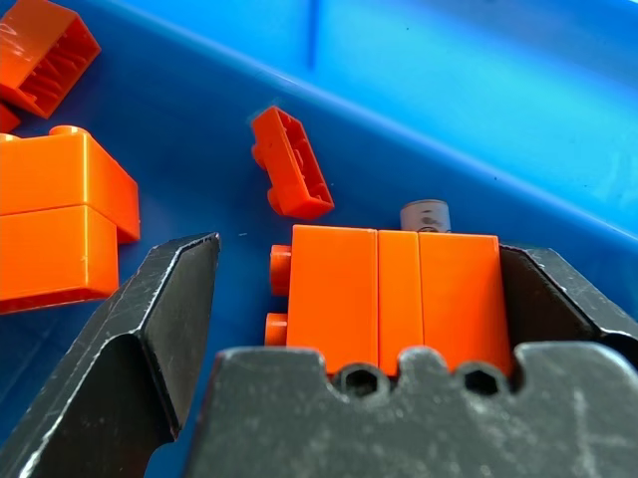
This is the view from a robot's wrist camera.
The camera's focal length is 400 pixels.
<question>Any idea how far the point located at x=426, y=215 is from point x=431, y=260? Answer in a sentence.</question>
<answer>Going straight from the point located at x=426, y=215 to point x=431, y=260 covers 0.9 inches.</answer>
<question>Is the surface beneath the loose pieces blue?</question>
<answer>Yes, the surface beneath them is blue.</answer>
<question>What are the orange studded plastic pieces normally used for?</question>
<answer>They are normally used as toy bricks for building things.</answer>
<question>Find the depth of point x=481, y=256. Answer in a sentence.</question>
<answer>By my estimate, point x=481, y=256 is 3.4 inches from the camera.</answer>
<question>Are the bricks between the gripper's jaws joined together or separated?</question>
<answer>The bricks between the jaws are joined together.</answer>
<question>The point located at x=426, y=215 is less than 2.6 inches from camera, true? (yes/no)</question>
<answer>no</answer>
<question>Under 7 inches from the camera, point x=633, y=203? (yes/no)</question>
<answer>yes</answer>
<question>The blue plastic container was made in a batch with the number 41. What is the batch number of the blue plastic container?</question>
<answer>The blue plastic container's batch number is 41.</answer>
